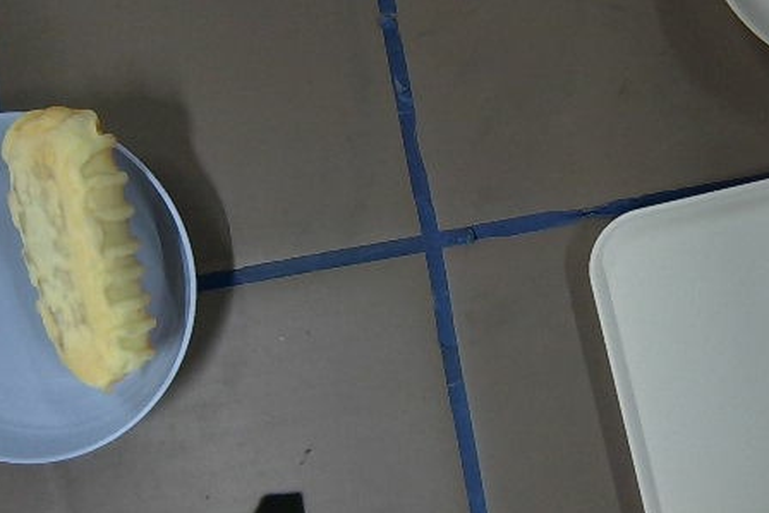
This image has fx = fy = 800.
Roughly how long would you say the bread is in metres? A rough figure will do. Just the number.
0.15
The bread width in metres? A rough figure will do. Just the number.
0.06
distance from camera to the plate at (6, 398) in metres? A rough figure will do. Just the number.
0.47
